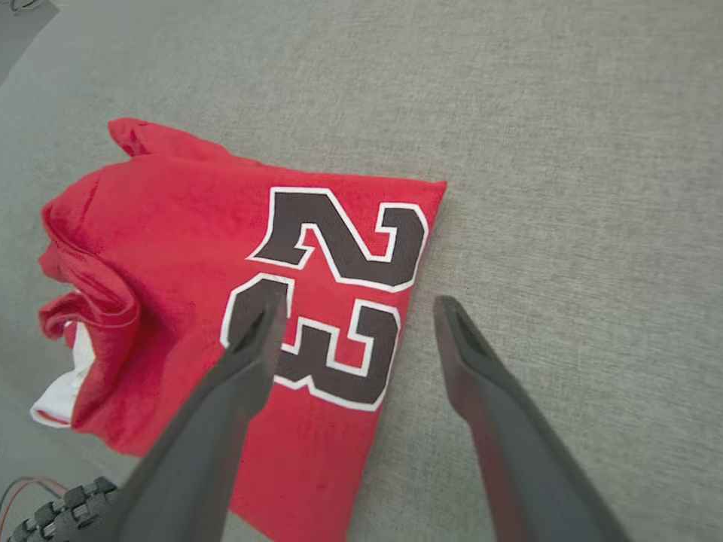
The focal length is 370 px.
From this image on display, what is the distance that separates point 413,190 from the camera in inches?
6.59

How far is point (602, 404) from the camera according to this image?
0.145m

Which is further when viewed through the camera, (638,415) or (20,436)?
(20,436)

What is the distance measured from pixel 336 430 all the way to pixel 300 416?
1.6 centimetres

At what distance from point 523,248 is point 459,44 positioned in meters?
0.133

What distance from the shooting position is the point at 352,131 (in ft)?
0.709

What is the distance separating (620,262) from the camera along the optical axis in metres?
0.157

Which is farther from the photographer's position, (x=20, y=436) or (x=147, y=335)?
(x=20, y=436)

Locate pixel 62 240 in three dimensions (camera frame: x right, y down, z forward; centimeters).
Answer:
(-16.8, -1.7, 19.7)

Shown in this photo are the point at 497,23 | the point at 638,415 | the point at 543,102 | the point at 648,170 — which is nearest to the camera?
the point at 638,415

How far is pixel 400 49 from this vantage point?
22.9cm

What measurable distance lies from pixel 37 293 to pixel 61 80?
9.50 inches

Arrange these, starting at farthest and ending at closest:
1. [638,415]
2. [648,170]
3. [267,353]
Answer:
[648,170], [638,415], [267,353]

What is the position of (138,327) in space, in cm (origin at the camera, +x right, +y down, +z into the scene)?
(-11.3, 2.8, 18.0)

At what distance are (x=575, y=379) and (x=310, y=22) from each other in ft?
0.916

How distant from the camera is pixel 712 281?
0.477ft

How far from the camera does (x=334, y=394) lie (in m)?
0.151

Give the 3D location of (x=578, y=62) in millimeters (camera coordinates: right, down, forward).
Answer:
(112, -108, 191)

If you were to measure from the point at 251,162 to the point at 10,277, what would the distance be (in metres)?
0.254

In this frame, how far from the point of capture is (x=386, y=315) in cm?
15.4

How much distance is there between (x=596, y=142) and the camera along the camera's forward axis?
175 mm

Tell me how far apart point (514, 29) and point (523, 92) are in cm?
4.8
